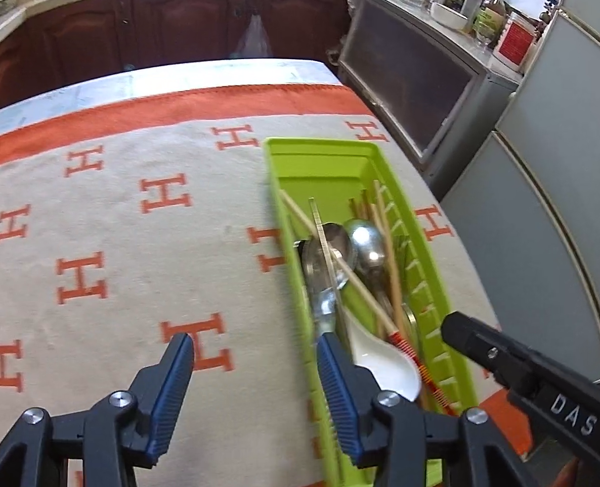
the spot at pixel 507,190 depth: 21.4 inches
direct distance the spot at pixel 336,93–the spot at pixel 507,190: 16.3 inches
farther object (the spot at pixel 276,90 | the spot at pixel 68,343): the spot at pixel 276,90
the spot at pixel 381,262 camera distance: 9.9 inches
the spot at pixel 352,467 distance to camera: 7.0 inches
